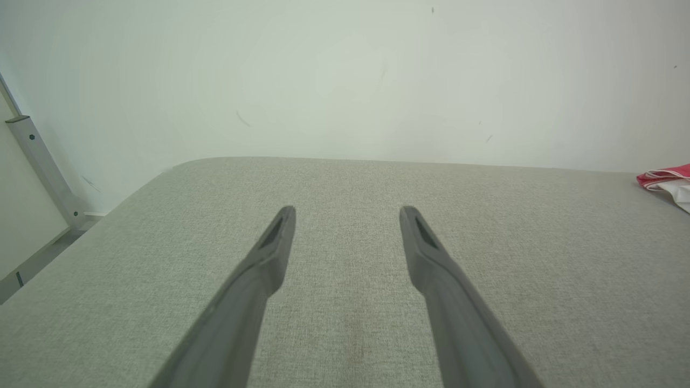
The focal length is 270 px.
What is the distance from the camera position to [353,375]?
0.537ft

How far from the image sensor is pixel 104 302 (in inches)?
8.02

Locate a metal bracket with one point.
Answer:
[43, 166]

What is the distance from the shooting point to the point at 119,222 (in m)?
0.296

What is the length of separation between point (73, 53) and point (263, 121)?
40.8 centimetres

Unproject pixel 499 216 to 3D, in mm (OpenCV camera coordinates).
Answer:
(178, 35, 295)

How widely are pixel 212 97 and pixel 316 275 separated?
0.490m

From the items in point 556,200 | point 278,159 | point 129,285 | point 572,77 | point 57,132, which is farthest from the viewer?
point 57,132

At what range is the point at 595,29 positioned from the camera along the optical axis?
18.96 inches

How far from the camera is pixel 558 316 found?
0.637 ft

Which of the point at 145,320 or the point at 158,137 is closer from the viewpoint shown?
the point at 145,320

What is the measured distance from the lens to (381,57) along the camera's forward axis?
1.685ft

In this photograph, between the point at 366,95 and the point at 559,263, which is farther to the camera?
the point at 366,95

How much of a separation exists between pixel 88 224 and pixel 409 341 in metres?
0.878

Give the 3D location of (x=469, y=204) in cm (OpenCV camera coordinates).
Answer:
(15.2, 2.2, 31.4)

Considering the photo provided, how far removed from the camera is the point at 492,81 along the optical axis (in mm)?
532

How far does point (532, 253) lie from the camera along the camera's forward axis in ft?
0.812

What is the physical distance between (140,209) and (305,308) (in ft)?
0.853
